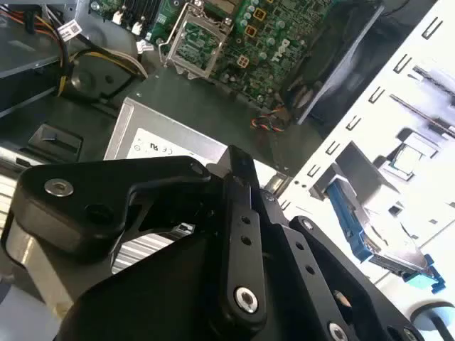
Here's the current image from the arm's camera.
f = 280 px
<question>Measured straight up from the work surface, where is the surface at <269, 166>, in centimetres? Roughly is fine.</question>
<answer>Measured up from the work surface, the surface at <269, 166> is at 15 cm.</answer>
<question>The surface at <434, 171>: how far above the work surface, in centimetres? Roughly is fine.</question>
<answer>Relative to the work surface, the height of the surface at <434, 171> is 0 cm.</answer>
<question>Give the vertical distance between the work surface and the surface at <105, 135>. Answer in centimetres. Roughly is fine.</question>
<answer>Relative to the work surface, the height of the surface at <105, 135> is 5 cm.</answer>
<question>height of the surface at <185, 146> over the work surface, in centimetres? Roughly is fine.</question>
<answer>The surface at <185, 146> is 15 cm above the work surface.</answer>
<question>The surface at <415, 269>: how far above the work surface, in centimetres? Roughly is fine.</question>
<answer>Measured up from the work surface, the surface at <415, 269> is at 15 cm.</answer>
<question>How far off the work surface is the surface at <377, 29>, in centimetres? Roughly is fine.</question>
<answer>Relative to the work surface, the height of the surface at <377, 29> is 14 cm.</answer>
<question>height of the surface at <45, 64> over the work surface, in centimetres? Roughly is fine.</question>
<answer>The surface at <45, 64> is 7 cm above the work surface.</answer>
